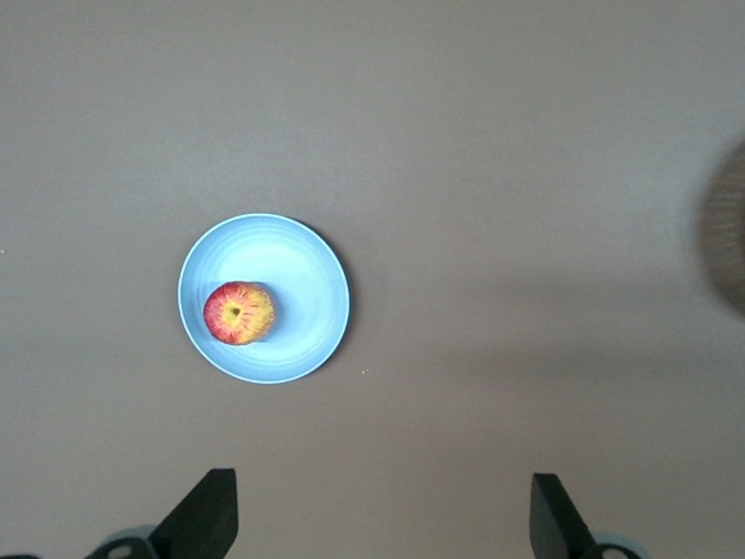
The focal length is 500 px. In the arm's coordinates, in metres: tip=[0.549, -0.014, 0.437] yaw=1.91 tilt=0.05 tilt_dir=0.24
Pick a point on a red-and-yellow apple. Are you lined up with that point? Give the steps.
Red-and-yellow apple: at (239, 311)
Spot straight below the gripper: (409, 316)
Error right in the picture: about -0.183 m
Error up in the picture: about 0.018 m
Picture right, in the arm's axes = (cos(yaw), sin(yaw)) = (cos(1.91), sin(1.91)) = (-0.333, 0.943)
Picture up, in the arm's axes = (-sin(yaw), cos(yaw)) = (-0.943, -0.333)
Move = error right * picture right + error up * picture up = -0.183 * (-0.333, 0.943) + 0.018 * (-0.943, -0.333) = (0.044, -0.179) m
Target = tip + move = (0.549, -0.014) + (0.044, -0.179) = (0.593, -0.193) m
Length of the move = sqrt(0.044^2 + (-0.179)^2) = 0.184 m
Lined up (within 0.02 m)? 0.184 >= 0.02, so no
